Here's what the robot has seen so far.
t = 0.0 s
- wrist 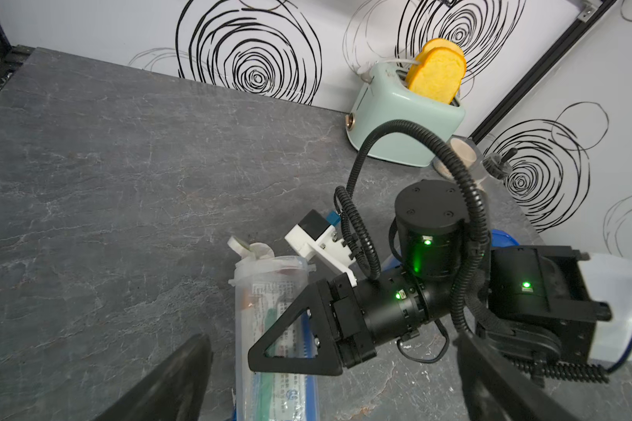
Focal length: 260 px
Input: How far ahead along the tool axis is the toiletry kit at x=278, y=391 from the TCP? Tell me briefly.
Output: The toiletry kit at x=278, y=391: 5.8 cm.
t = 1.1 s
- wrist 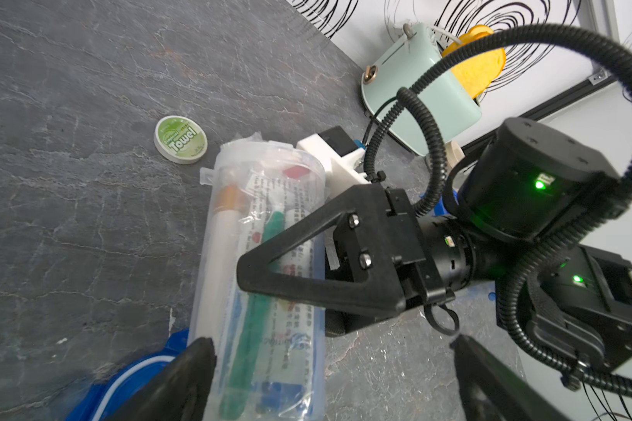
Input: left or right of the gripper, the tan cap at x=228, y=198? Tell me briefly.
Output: Left.
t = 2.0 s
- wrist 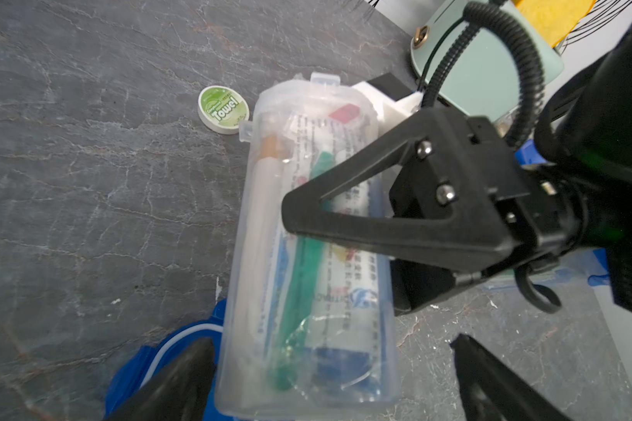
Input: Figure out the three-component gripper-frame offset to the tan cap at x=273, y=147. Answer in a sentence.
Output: That's 2.8 cm left, 5.2 cm up and 5.9 cm forward.
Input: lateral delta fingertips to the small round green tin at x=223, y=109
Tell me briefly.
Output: Estimate: 10.2 cm left.
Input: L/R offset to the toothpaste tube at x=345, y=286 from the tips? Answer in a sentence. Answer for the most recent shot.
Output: I'd say 0.5 cm right.
